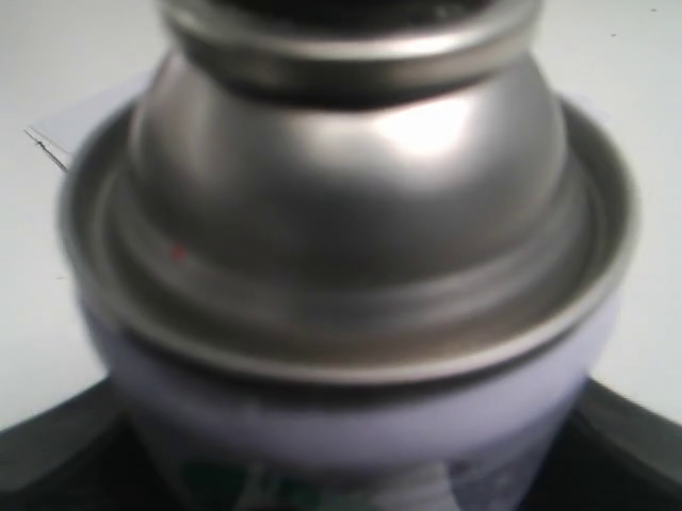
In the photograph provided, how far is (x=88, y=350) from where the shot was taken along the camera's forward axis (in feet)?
0.708

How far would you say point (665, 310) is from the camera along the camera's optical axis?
199 millimetres

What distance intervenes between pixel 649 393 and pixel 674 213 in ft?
0.320

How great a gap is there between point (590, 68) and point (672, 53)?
5.6cm

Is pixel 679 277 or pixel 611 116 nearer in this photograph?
pixel 679 277

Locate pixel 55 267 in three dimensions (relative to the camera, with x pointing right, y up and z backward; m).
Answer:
(-0.137, -0.016, -0.256)

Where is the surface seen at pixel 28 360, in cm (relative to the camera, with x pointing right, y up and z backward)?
(-12.7, -5.1, -21.6)

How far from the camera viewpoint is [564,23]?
0.393 meters

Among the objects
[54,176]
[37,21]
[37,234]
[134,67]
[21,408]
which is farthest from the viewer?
[37,21]

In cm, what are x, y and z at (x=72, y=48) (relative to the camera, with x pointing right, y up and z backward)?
(-23.8, 16.6, -47.4)

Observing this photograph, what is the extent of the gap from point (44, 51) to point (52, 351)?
365 mm

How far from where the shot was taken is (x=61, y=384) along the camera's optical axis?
205 mm

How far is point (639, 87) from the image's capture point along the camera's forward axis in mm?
317

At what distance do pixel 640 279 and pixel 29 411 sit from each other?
240 millimetres

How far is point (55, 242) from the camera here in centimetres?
27.1

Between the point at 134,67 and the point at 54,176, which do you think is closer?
the point at 54,176

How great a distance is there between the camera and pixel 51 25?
52.8 cm

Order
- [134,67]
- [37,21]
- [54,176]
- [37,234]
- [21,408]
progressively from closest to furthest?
1. [21,408]
2. [37,234]
3. [54,176]
4. [134,67]
5. [37,21]

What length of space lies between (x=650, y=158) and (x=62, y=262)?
0.971 ft

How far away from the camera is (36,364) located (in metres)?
0.213

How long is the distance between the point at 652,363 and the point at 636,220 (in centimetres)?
7.8

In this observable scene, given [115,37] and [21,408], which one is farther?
[115,37]

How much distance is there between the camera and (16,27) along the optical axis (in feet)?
1.761
